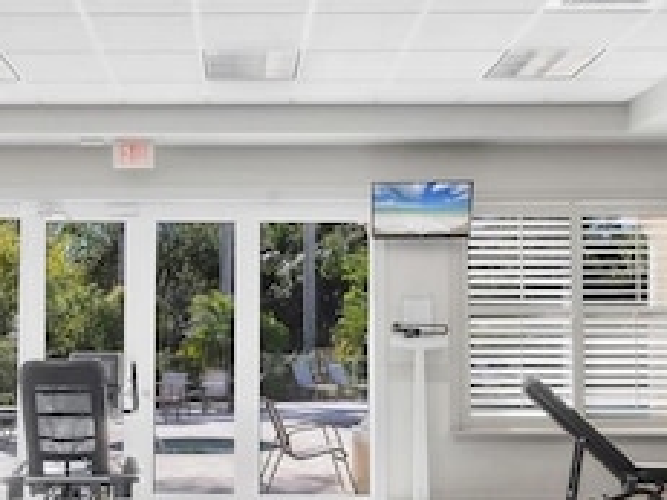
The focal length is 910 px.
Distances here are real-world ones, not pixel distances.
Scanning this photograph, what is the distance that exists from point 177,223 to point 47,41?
88.2 inches

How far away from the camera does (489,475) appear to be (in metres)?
7.12

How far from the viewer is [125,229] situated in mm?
7123

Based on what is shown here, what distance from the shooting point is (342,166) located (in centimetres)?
731

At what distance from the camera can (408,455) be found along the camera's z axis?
23.3 ft

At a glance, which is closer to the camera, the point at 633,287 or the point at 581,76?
the point at 581,76

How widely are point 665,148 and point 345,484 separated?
144 inches

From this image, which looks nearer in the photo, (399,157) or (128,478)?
(128,478)

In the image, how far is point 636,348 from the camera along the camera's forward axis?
744 centimetres

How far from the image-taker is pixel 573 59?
6.00 m

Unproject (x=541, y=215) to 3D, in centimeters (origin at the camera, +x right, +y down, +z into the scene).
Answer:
(161, -26, 750)

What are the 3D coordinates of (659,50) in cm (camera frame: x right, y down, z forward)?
(193, -118, 585)

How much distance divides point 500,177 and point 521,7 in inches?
101

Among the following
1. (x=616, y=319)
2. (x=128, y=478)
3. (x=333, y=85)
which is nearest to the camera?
(x=128, y=478)

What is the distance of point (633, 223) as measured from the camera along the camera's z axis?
7583mm

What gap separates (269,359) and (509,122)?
100 inches

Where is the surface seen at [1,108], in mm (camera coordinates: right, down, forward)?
(-2483, -1052, 6586)

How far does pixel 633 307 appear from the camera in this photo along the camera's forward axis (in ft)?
24.6

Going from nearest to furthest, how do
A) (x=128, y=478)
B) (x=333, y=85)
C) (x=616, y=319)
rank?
(x=128, y=478)
(x=333, y=85)
(x=616, y=319)

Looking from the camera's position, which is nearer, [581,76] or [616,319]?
[581,76]

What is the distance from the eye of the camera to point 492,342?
7324mm

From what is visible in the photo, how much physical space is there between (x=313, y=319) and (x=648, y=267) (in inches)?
105

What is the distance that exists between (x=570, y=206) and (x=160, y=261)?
329 cm
